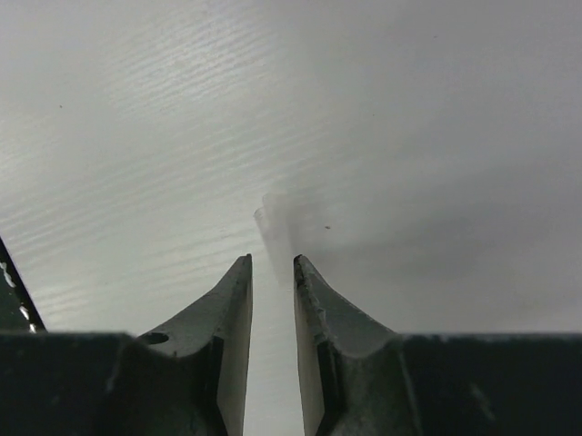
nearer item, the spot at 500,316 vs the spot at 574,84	the spot at 574,84
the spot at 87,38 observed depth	18.0 cm
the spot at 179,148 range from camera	18.8 cm
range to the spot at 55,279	21.1 cm
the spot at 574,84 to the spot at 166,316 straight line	21.8 cm
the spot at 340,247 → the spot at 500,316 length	8.4 cm
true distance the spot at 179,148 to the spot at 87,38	6.6 cm
